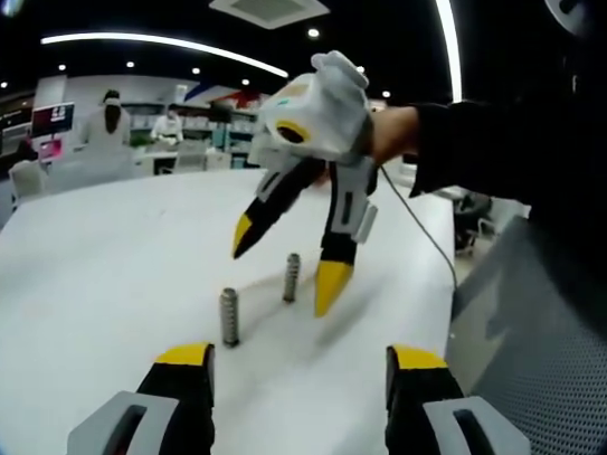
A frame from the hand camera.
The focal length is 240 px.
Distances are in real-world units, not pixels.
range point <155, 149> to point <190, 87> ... 214.4 centimeters
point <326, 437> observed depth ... 11.5 centimeters
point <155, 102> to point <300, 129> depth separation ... 337.2 centimeters
